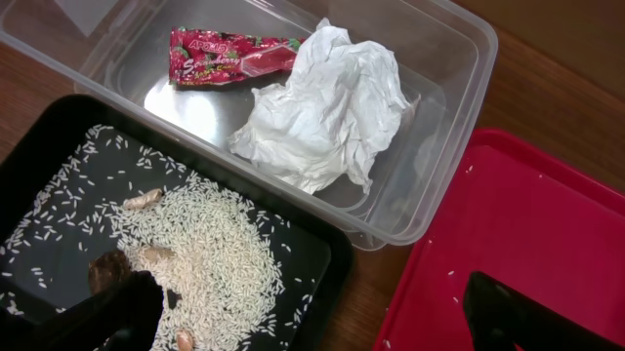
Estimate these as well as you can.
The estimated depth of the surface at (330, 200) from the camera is 11.6 in.
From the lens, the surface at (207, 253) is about 10.8 in away.
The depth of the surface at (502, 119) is 13.6 in.
